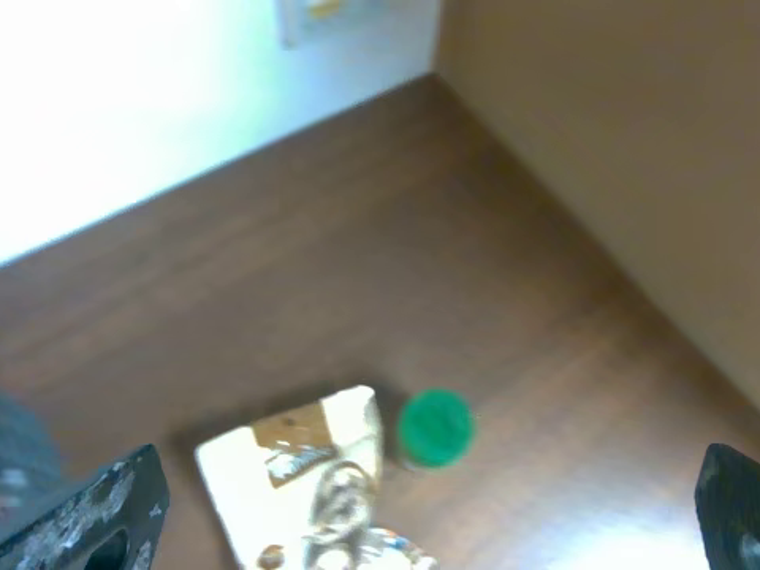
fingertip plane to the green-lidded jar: 29 cm
